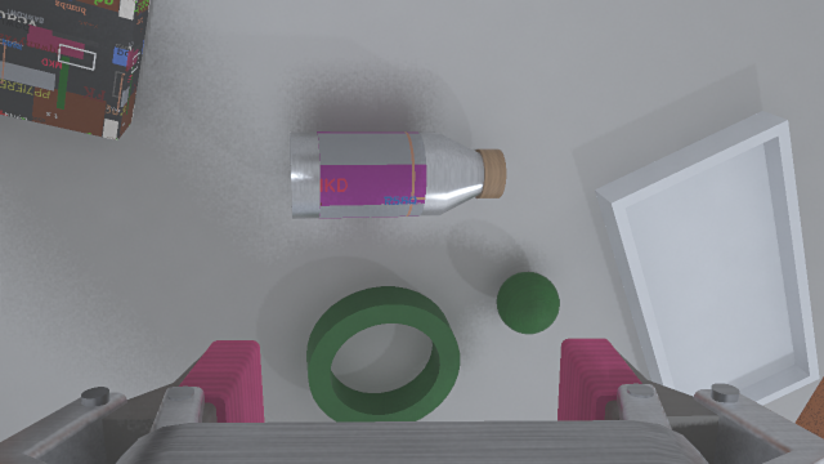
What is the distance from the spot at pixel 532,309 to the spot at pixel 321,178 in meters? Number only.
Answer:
0.167
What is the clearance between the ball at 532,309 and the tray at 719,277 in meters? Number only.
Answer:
0.052
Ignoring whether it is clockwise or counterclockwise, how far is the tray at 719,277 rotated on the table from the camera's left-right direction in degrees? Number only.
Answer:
67
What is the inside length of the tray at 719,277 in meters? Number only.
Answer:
0.225
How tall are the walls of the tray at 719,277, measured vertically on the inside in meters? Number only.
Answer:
0.016
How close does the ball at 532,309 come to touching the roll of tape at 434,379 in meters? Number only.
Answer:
0.034
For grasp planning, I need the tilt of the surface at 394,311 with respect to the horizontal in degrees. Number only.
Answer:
2
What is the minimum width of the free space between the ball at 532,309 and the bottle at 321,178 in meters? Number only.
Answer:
0.066
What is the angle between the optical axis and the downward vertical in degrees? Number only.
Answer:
27
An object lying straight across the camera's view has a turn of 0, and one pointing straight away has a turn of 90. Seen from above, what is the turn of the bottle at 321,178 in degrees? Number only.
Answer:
3
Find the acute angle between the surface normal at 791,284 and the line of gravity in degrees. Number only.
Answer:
89
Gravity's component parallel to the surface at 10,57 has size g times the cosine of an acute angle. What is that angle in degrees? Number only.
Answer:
90
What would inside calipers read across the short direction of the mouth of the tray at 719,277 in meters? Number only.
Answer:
0.111
